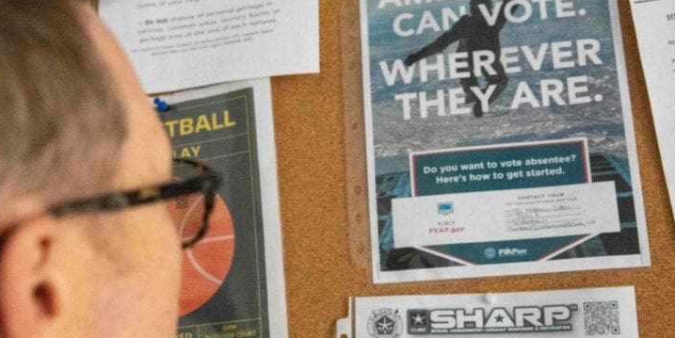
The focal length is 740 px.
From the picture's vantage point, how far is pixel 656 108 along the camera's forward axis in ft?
2.14

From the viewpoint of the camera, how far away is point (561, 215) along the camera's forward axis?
65 centimetres

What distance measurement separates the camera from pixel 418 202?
68cm

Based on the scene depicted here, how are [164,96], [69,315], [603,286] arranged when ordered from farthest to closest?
1. [164,96]
2. [603,286]
3. [69,315]

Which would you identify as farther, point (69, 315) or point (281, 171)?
point (281, 171)

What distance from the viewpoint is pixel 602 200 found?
646mm

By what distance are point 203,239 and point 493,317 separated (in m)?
0.28

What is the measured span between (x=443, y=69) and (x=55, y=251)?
41 centimetres

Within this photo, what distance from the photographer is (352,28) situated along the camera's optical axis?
724 mm

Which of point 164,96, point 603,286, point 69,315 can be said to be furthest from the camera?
point 164,96

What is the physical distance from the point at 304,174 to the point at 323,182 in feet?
0.07

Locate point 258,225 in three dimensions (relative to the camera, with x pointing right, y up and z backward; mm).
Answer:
(-76, -54, -711)

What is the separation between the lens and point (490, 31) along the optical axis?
691 mm

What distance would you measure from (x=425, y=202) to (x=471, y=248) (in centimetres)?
6

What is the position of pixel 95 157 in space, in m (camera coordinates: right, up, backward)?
(-0.14, 0.01, -0.41)

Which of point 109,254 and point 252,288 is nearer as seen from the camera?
point 109,254

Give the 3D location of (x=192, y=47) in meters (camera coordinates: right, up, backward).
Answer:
(-0.15, 0.12, -0.75)

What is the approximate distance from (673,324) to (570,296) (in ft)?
0.26

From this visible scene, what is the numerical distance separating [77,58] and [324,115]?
337 millimetres

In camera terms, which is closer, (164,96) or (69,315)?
(69,315)

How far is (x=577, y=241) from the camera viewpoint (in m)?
0.64

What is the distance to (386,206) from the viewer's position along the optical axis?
0.68m

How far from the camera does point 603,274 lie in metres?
0.64
